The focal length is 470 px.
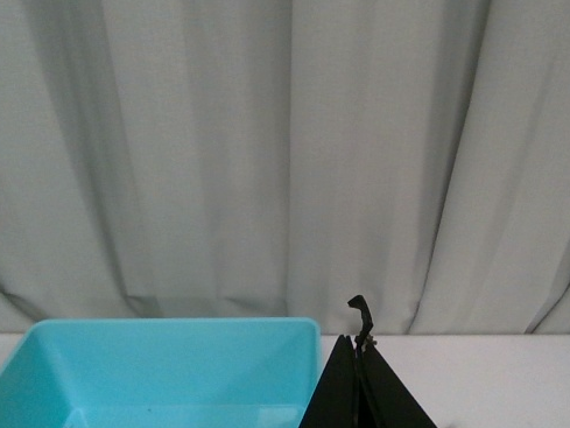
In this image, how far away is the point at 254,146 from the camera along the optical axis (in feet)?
1.238

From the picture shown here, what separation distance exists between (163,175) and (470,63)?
0.252 m

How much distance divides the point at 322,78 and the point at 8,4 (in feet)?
0.692

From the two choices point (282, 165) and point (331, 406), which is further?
point (282, 165)

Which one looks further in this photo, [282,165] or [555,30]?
[282,165]

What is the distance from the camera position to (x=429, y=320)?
0.486 m

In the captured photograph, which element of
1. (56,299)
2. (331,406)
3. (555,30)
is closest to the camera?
(331,406)

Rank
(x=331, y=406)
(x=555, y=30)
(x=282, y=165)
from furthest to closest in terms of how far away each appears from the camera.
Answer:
1. (x=282, y=165)
2. (x=555, y=30)
3. (x=331, y=406)

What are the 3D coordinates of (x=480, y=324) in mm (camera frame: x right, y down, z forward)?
(213, 120, 490)

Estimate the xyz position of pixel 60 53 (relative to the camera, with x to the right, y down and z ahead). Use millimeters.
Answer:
(-160, -114, 341)

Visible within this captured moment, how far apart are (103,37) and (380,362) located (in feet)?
1.091

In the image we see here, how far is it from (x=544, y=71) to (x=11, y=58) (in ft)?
1.224

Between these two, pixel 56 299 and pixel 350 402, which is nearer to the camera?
pixel 350 402

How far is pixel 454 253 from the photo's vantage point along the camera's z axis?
42.1cm

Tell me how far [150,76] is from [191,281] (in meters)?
0.199

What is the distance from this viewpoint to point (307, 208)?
0.397 metres

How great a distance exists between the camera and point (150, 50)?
329mm

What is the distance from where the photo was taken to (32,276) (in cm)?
46.4

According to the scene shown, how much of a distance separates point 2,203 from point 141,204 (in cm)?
12.7

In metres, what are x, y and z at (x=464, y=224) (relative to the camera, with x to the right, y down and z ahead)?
(0.156, 0.009, 0.399)

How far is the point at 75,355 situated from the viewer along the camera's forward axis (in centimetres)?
40.7

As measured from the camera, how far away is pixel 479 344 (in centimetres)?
49.8

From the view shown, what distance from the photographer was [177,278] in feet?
1.479
